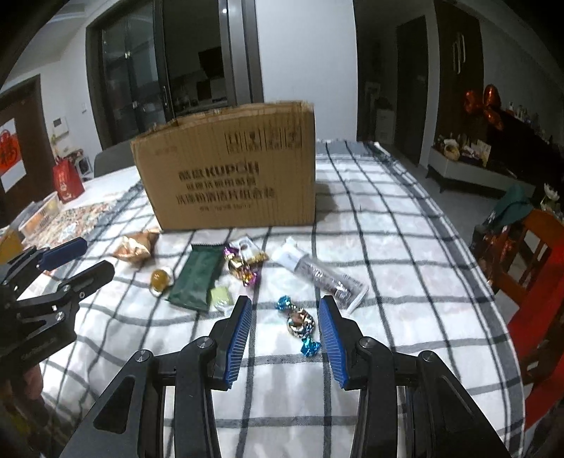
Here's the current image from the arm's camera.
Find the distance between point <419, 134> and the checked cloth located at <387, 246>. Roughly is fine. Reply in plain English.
The 3D distance between point <419, 134> and the checked cloth located at <387, 246> comes to 280 cm.
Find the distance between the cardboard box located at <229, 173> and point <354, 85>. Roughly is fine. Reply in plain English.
The 3D distance between the cardboard box located at <229, 173> and point <354, 85> comes to 130 cm.
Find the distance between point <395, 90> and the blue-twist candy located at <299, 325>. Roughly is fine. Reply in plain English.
The 3D distance between point <395, 90> and the blue-twist candy located at <299, 325> comes to 370 cm.
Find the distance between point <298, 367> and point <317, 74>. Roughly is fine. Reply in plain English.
The 3D distance between point <298, 367> and point <317, 74> comes to 143 cm.
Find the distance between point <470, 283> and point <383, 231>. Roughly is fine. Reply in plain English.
The 3D distance between point <470, 283> and point <383, 231> comes to 14 cm.
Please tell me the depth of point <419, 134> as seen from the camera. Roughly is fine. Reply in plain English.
Point <419, 134> lies at roughly 211 cm from the camera.
